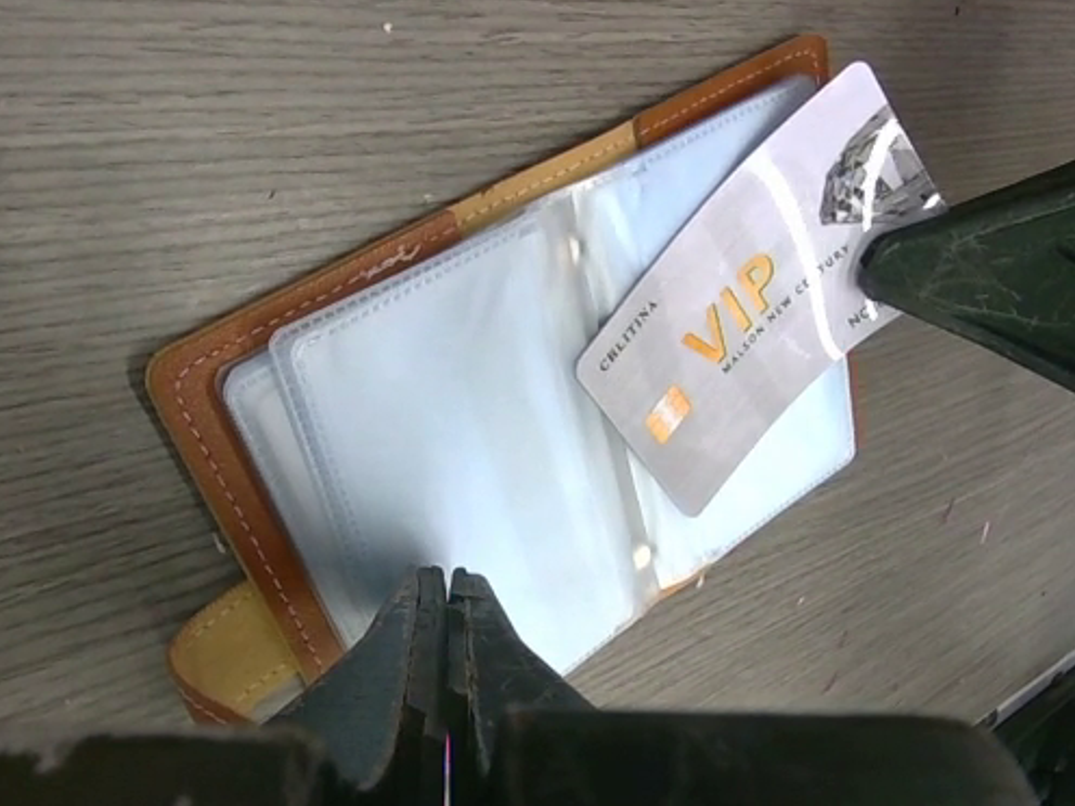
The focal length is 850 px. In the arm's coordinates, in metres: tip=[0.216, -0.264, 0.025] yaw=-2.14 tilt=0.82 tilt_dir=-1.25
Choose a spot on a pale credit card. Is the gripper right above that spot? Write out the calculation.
Pale credit card: pixel (750, 300)
Where the gripper would land: (401, 568)
Offset right in the picture ~ 0.079 m
Offset up in the picture ~ 0.048 m
Picture right, in the arm's axes = (cos(yaw), sin(yaw)) = (cos(-2.14), sin(-2.14)) = (-0.539, -0.842)
Picture up, in the arm's axes = (-sin(yaw), cos(yaw)) = (0.842, -0.539)
Move = offset right * picture right + offset up * picture up = 0.079 * (-0.539, -0.842) + 0.048 * (0.842, -0.539) = (-0.002, -0.092) m
New position = tip + move = (0.216, -0.264) + (-0.002, -0.092) = (0.214, -0.356) m
Distance to move = sqrt((-0.002)**2 + (-0.092)**2) = 0.092 m
Lined up (within 0.02 m)? 0.092 >= 0.02, so no
